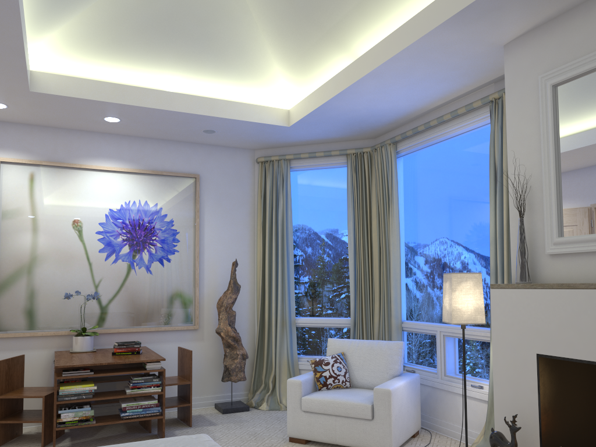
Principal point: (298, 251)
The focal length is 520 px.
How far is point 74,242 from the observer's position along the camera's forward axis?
4419mm

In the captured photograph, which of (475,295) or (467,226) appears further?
(467,226)

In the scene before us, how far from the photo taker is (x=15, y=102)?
381 centimetres

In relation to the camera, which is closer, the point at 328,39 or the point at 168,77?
the point at 328,39

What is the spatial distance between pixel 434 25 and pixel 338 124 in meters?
1.68

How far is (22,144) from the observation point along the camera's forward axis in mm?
4303

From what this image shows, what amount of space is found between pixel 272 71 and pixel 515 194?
2294 mm

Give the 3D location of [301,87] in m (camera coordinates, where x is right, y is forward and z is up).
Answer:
(0.03, 4.30, 1.36)

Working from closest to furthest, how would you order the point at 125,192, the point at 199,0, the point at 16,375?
the point at 199,0 → the point at 16,375 → the point at 125,192

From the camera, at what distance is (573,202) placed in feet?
8.31

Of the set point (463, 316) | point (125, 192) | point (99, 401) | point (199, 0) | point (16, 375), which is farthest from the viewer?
point (125, 192)

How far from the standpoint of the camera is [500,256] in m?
3.33

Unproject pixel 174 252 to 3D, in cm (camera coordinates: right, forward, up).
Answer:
(-115, 478, -1)

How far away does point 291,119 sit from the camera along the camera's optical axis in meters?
4.42

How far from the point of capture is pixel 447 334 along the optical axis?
391 centimetres

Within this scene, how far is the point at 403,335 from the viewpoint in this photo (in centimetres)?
440

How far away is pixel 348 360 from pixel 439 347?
27.8 inches

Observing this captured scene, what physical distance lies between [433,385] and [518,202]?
69.0 inches

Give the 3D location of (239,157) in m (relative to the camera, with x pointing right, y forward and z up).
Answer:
(-0.58, 5.13, 0.93)

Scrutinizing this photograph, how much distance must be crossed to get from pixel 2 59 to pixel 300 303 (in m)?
3.13

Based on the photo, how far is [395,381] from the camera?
361 centimetres

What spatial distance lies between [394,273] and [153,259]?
216 cm
